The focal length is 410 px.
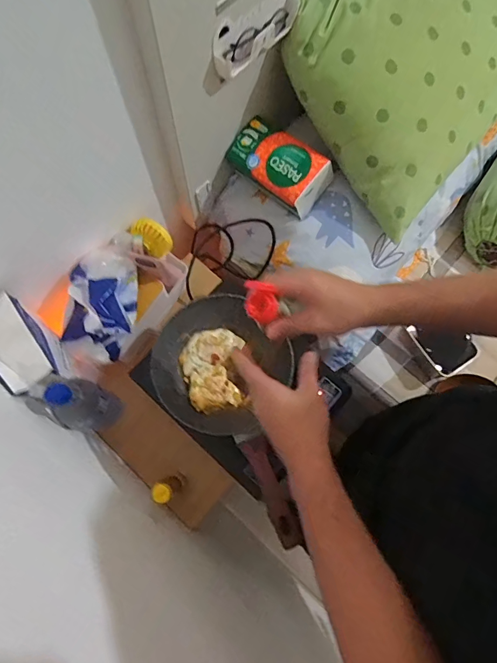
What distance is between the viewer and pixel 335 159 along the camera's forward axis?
771 mm

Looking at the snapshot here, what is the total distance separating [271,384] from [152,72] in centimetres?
45.3

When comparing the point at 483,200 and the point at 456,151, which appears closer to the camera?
the point at 456,151

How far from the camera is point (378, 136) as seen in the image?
27.52 inches

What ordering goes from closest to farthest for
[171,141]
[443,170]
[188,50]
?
[171,141] → [443,170] → [188,50]

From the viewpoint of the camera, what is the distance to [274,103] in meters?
0.760

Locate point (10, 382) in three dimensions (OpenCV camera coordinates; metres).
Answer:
(-0.347, 0.075, 0.609)

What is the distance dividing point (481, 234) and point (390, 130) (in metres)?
0.328

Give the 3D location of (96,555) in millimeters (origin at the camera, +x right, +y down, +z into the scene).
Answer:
(-170, 251, 472)

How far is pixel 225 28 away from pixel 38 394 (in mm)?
609

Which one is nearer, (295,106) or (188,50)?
(295,106)

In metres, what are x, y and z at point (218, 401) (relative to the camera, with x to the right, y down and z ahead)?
(-0.055, 0.126, 0.752)

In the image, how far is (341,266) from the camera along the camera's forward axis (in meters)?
0.822

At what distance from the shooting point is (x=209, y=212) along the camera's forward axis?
0.907m

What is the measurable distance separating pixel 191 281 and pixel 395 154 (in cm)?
47.4

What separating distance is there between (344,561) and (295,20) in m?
0.742

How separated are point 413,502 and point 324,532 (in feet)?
0.680

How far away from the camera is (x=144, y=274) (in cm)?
77.3

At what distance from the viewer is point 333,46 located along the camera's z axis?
64.4 cm

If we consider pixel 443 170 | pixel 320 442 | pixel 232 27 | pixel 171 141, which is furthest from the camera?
pixel 443 170

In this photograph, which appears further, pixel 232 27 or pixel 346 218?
pixel 346 218

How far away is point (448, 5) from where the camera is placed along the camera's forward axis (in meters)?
0.672

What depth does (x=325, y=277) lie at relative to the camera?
473mm
